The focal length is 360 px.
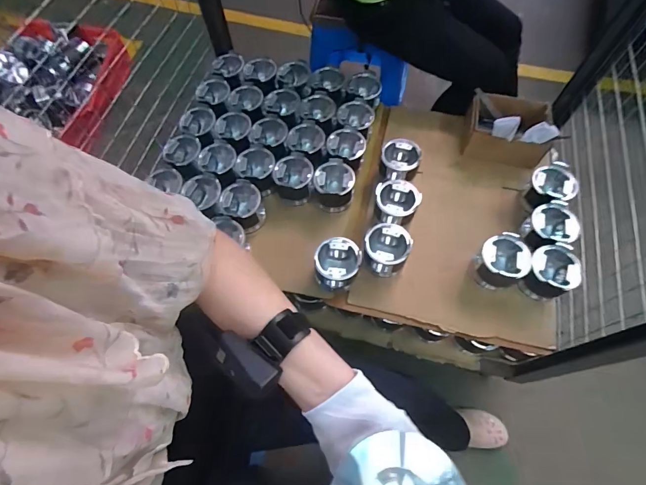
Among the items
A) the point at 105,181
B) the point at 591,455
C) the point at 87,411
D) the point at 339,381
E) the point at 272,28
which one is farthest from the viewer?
the point at 272,28

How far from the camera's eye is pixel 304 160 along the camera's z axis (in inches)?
35.45

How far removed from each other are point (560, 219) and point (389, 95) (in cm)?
91.9

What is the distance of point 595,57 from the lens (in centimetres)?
87.6

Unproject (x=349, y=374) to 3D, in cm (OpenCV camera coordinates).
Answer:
(2.6, 12.8, 35.0)

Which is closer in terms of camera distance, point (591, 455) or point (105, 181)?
point (105, 181)

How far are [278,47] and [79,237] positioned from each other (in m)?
1.963

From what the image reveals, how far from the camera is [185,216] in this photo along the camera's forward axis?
323mm

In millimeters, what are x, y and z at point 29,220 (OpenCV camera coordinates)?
(-147, -11, 180)

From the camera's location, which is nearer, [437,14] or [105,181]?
[105,181]

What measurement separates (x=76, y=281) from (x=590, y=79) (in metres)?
1.157

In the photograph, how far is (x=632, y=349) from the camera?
0.528 meters

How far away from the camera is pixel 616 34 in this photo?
0.823 metres

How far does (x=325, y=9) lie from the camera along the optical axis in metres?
1.086

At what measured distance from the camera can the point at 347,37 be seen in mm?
1039

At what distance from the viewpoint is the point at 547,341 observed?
786mm

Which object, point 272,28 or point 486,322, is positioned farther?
point 272,28

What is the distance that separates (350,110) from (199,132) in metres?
0.408

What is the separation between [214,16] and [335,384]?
51.72 inches

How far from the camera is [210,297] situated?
379 millimetres

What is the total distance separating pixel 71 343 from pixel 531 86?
1.875 meters

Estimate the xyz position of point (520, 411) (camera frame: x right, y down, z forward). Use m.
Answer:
(0.537, 0.460, 0.975)

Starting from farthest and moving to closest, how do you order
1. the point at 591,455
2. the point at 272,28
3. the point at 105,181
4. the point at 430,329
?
the point at 272,28 → the point at 591,455 → the point at 430,329 → the point at 105,181
